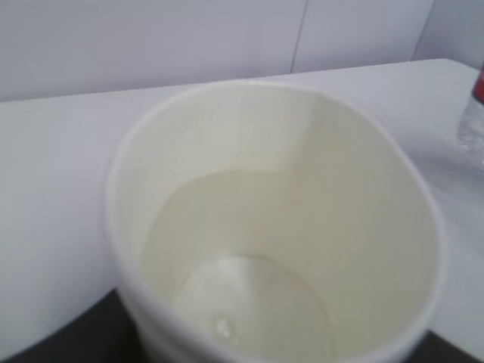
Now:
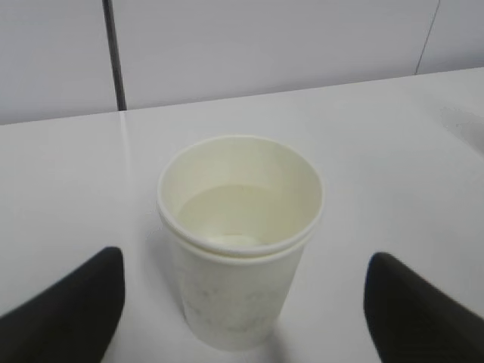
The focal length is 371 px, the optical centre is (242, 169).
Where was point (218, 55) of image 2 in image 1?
[38, 35]
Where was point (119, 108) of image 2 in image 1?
out of view
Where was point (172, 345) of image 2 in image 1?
out of view
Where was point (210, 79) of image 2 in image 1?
[30, 67]
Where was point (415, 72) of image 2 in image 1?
[292, 71]
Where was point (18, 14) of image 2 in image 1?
out of view
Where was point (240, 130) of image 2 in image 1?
[67, 138]
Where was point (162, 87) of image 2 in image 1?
out of view
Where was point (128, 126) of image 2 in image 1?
out of view
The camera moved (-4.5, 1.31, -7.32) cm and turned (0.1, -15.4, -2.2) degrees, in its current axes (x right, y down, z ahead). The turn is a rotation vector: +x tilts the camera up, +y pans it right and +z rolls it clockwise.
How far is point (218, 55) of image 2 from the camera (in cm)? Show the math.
Same point in image 1: (38, 35)
Lens distortion: small
With the camera's turn undone = (38, 35) rotated by (-0.1, 15.4, 2.2) degrees = (158, 44)
Disparity in x = 158 - 218 = -60 px
Pixels from centre = 158 - 242 = -84 px
Depth = (focal length * move right - pixels from centre * move ahead) / disparity = (371 * (-4.5) - (-84) * (-7.32)) / (-60) = (-1669.5 - 614.88) / (-60) = -2284.38 / (-60) = 38.1 cm
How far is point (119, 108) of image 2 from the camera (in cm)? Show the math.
Same point in image 1: out of view, so can't triangulate
Estimated depth ≈ 38.7 cm
